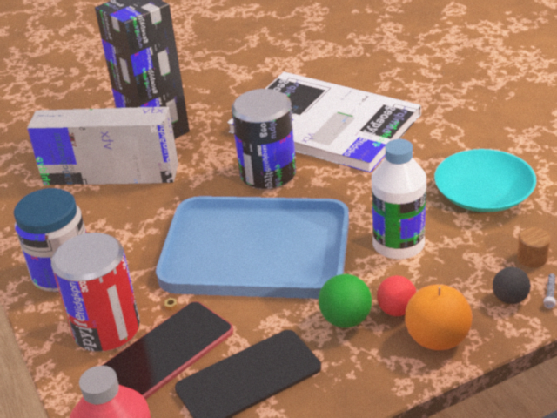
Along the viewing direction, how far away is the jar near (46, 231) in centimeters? 103.9 cm.
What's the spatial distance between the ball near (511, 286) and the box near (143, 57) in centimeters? 55.0 cm.
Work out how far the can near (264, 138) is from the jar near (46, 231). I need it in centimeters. 28.9 cm.
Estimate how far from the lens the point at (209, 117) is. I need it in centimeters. 136.5 cm.
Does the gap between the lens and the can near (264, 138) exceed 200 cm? Nope.
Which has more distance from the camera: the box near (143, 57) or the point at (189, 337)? The box near (143, 57).
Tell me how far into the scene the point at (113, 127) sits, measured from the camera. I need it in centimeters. 119.9 cm.
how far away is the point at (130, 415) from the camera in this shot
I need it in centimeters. 78.7 cm.
